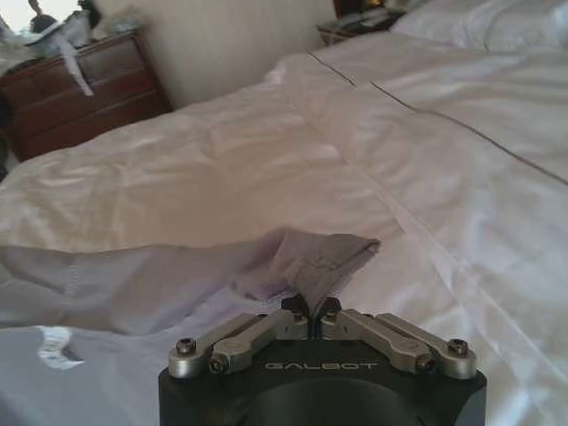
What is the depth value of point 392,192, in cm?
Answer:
That's 65.6 cm.
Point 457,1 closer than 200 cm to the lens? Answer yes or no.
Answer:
Yes
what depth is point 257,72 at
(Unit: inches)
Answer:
140.1 in from the camera.
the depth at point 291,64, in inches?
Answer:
It's 58.8 in away.
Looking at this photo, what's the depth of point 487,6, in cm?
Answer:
About 131.3 cm.
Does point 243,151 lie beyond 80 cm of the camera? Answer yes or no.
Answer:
Yes
